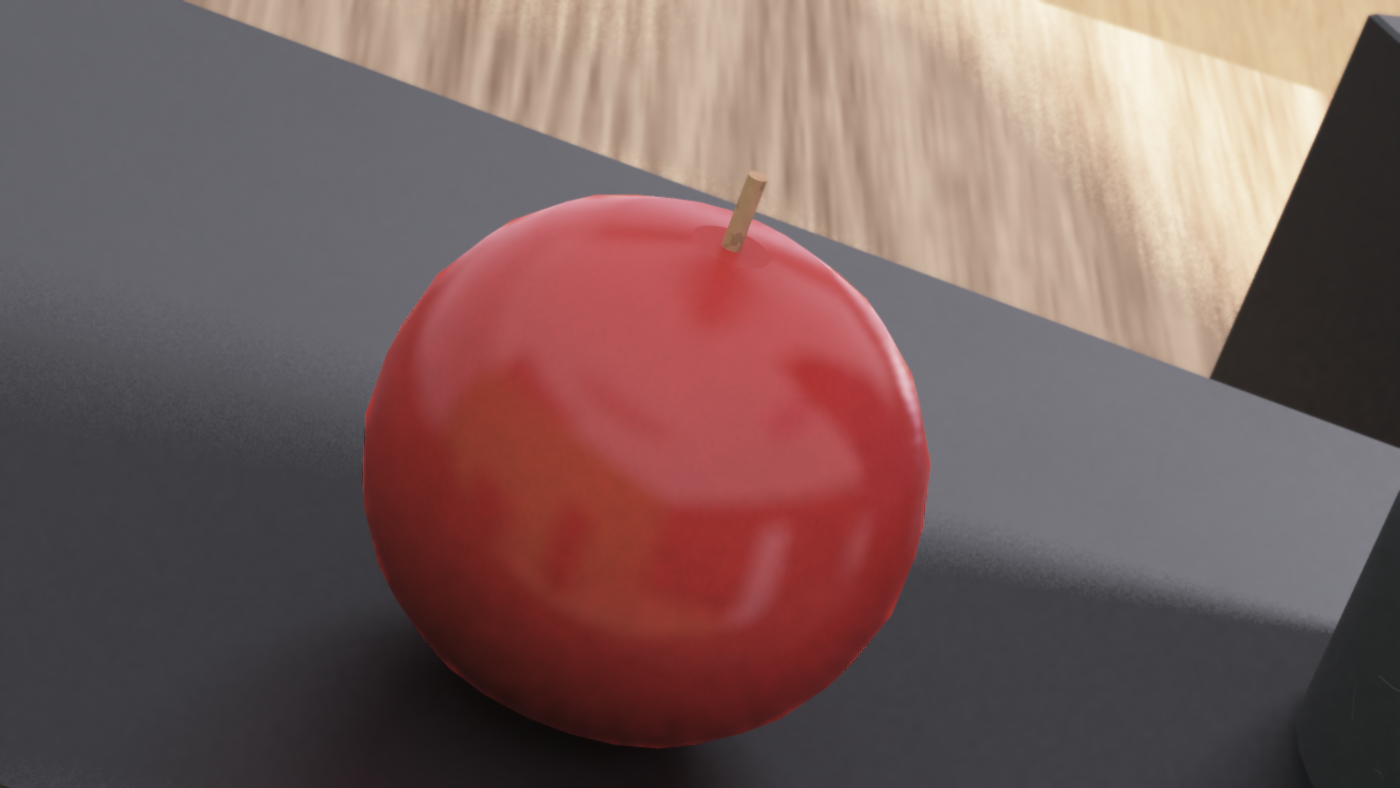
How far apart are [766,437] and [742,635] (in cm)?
2.5

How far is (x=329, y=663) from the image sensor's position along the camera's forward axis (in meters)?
0.64

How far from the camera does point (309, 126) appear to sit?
772 millimetres

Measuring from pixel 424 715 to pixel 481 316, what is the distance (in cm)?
5.4

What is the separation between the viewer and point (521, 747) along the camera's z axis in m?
0.63

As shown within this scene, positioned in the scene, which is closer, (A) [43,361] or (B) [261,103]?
(A) [43,361]

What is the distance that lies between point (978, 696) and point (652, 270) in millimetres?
101

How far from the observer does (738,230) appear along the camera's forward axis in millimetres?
620

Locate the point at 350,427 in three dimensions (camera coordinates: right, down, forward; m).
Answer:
(-0.048, 0.005, 0.692)

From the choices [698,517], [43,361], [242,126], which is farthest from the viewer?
[242,126]

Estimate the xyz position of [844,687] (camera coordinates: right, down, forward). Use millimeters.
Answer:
(19, 39, 675)

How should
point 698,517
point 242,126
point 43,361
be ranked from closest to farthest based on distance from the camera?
point 698,517
point 43,361
point 242,126

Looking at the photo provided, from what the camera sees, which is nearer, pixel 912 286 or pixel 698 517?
pixel 698 517

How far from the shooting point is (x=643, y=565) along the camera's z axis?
1.977ft

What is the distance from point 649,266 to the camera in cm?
61.4

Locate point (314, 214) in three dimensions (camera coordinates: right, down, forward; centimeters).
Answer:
(-5.7, -2.7, 74.6)

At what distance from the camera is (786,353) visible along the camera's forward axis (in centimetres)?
61.1

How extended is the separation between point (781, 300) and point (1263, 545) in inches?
6.38

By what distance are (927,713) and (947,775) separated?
0.01m

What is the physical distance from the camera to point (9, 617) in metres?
0.62

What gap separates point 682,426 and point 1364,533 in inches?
7.87

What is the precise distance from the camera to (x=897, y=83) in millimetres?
1697

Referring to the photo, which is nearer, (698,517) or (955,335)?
(698,517)
